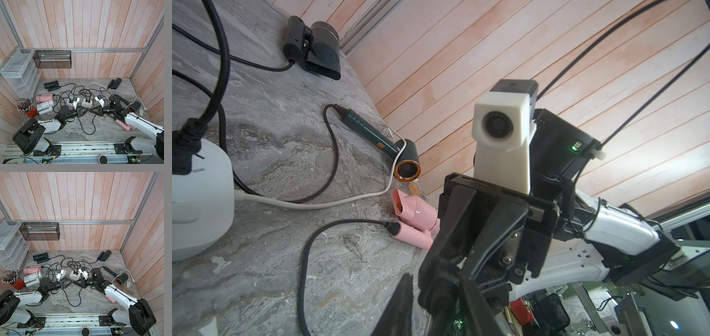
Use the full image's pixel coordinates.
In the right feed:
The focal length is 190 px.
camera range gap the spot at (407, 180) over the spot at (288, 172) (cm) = 28.3
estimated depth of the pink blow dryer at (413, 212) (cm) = 41.4
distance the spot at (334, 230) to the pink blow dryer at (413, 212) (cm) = 16.9
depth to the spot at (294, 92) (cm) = 34.2
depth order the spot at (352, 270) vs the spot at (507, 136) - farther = spot at (352, 270)
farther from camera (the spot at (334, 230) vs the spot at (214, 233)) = spot at (334, 230)
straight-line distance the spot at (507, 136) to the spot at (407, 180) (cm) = 43.9
